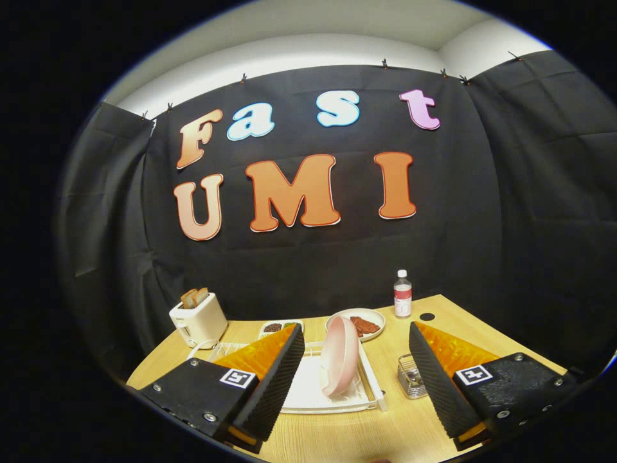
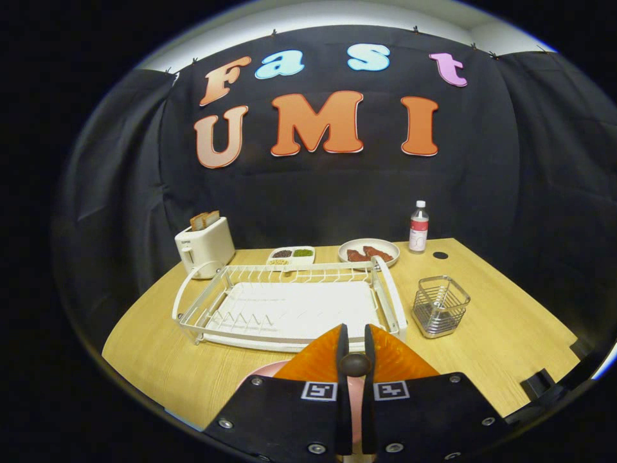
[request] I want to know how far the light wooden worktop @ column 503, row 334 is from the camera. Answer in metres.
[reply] Roughly 0.220 meters from the viewpoint.
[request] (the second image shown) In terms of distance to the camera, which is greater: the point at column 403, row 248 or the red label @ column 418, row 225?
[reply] The point at column 403, row 248 is the farther one.
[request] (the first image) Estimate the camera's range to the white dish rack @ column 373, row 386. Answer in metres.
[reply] Roughly 0.234 meters.
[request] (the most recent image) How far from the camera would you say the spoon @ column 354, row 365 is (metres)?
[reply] About 0.077 meters from the camera.
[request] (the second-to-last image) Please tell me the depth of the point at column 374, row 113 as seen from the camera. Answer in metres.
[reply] It's about 0.706 meters away.
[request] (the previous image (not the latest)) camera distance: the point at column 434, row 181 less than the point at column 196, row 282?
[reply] Yes
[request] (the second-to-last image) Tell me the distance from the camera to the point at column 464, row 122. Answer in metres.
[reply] Its depth is about 0.635 meters.
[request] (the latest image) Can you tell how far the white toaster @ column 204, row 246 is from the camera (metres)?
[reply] Depth: 0.547 meters.
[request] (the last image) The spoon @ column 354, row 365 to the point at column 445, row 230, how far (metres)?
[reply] I get 0.889 meters.
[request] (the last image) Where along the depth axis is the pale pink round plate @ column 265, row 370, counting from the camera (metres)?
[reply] 0.236 meters.
